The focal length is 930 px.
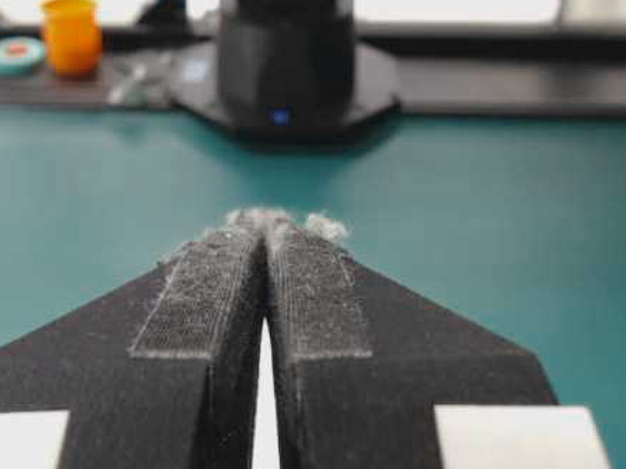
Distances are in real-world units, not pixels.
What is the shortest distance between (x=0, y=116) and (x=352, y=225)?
0.329 m

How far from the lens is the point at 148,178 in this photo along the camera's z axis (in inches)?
27.93

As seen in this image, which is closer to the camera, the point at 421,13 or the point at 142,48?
the point at 142,48

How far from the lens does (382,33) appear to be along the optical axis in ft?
3.026

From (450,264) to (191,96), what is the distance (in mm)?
279

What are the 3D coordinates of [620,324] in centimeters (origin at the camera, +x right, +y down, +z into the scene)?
(19.3, 5.7, 59.4)

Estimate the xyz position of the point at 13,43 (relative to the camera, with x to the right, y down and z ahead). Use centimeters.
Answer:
(-28.8, -18.4, 88.4)

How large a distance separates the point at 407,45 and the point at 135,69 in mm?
270

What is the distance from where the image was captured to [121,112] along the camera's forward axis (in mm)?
802

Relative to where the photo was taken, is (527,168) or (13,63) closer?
(527,168)

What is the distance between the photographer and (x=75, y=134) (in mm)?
764

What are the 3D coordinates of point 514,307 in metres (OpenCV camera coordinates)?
(0.128, 0.047, 0.601)

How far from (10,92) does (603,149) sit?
0.516 m

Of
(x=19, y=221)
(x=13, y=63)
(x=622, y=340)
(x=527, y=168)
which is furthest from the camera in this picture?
(x=13, y=63)

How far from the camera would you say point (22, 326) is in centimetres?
56.5

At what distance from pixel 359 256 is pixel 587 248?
6.35 inches

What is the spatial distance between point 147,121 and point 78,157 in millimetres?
78

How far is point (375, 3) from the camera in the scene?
1.059m

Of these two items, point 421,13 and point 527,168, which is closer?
point 527,168

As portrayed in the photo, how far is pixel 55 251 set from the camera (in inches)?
24.69

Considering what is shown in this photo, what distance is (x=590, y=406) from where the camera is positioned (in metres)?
0.533

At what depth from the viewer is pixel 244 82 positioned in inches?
29.71

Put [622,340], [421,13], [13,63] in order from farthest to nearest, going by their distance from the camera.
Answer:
[421,13]
[13,63]
[622,340]
